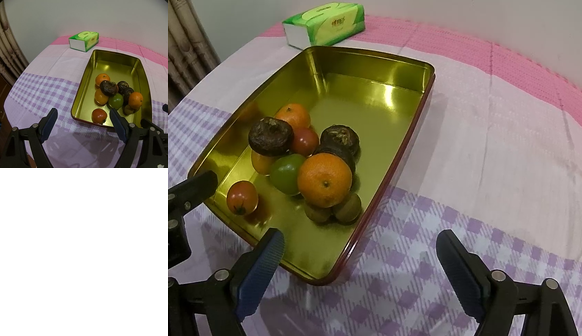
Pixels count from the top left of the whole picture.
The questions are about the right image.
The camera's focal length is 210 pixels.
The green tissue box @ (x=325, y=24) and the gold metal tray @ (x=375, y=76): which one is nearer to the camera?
gold metal tray
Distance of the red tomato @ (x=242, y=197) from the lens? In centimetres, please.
15.9
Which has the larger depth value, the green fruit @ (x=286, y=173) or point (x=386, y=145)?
point (x=386, y=145)
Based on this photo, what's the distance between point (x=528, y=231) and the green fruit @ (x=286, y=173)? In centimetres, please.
23.0
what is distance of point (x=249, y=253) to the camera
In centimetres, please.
7.5
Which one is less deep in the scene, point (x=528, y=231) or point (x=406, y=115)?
point (x=528, y=231)
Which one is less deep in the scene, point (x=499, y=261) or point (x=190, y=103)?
point (x=499, y=261)
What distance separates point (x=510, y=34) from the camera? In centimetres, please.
30.9
